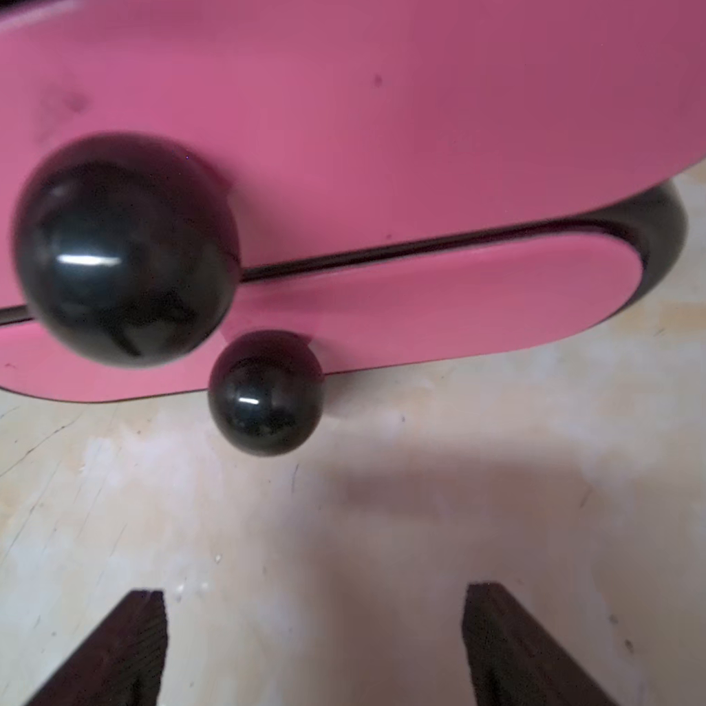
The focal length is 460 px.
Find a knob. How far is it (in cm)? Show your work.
Location: (126, 251)
Edge pixels: (21, 286), (227, 218)
Size in the image = sqrt((227 - 21)^2 + (286 - 218)^2) = 217 px
Real size ≈ 3.0 cm
Depth = focal length * real size / size in the image = 460 * 3.0 / 217 = 6.4 cm
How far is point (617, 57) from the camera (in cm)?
6.2
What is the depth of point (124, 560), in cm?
15.2
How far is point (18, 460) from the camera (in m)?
0.177
